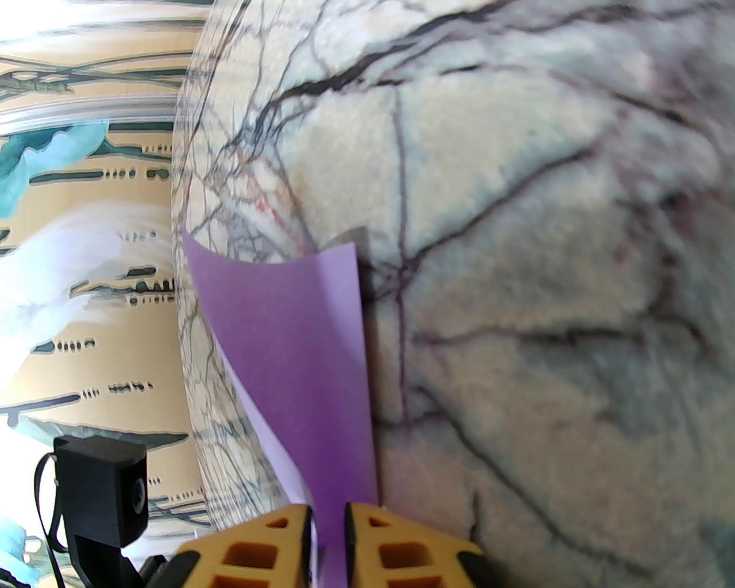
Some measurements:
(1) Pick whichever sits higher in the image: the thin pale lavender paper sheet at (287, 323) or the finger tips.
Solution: The thin pale lavender paper sheet at (287, 323) is higher in the image.
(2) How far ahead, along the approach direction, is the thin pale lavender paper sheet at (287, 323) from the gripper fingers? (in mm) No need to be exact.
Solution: 45 mm.
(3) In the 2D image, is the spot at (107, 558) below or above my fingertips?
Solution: In the 2D image, the spot at (107, 558) is below the fingertips.
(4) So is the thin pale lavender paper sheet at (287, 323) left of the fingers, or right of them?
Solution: Left, I think.
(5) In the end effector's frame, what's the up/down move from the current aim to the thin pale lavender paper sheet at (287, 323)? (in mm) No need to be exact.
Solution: Looks like 23 mm up.
